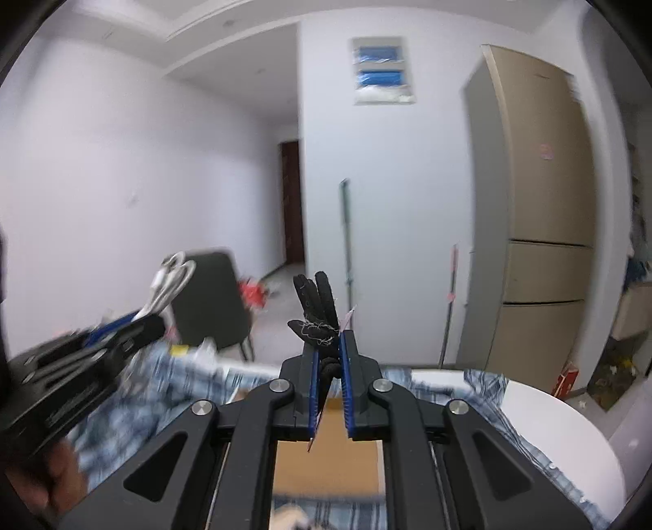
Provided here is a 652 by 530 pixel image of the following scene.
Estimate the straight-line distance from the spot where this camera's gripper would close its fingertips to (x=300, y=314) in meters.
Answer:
2.505

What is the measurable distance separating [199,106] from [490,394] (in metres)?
2.944

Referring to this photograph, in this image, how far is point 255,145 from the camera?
125.26 inches

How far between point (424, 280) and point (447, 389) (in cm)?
104.3

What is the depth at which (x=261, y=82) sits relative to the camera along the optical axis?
2045 mm

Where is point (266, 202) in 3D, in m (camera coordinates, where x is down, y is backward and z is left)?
(-1.067, -3.669, 0.896)

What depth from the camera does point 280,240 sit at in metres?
4.241

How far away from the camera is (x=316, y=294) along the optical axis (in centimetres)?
11.7

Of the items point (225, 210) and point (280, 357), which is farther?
point (225, 210)

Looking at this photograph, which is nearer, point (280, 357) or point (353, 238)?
point (353, 238)

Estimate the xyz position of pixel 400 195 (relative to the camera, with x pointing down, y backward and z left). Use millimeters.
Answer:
(-411, -1251, -403)

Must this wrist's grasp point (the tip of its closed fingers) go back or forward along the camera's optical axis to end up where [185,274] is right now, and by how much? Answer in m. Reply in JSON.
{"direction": "forward", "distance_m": 0.034}

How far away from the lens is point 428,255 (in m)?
1.295

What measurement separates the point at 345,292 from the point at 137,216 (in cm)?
161.5

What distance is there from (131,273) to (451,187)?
2.172 metres

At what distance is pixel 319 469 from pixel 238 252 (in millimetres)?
2982

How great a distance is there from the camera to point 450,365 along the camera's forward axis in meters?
1.418

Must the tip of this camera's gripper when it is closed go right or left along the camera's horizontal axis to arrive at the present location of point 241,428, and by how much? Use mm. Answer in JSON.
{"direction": "left", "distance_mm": 25}

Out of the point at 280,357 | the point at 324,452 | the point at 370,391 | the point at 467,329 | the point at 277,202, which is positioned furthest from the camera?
the point at 277,202

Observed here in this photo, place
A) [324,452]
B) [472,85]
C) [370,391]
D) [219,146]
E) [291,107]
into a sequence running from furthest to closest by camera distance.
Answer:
[291,107] → [219,146] → [472,85] → [324,452] → [370,391]

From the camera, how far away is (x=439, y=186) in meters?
1.183

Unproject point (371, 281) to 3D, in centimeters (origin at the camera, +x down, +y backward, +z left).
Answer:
(5.3, -140.1, -26.6)

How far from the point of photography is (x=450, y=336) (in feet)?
4.506

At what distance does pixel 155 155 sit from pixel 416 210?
1.995 m

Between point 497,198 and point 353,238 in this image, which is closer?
point 497,198

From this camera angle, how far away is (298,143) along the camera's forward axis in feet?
12.597

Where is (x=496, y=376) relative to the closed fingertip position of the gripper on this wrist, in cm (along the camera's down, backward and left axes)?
(17.6, -26.4, -35.2)
